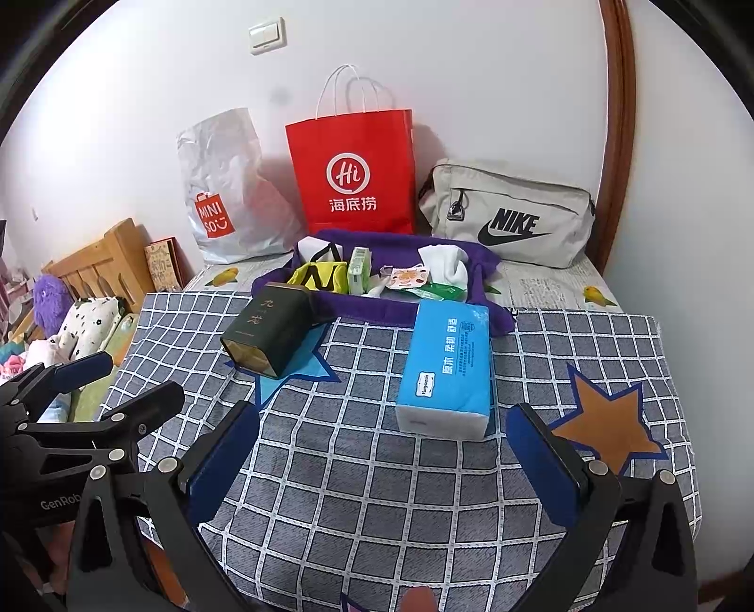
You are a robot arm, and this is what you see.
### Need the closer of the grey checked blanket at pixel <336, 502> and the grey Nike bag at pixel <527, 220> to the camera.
The grey checked blanket.

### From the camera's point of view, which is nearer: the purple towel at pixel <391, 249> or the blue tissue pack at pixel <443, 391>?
The blue tissue pack.

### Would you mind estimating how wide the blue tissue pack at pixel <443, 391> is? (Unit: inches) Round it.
About 3 in.

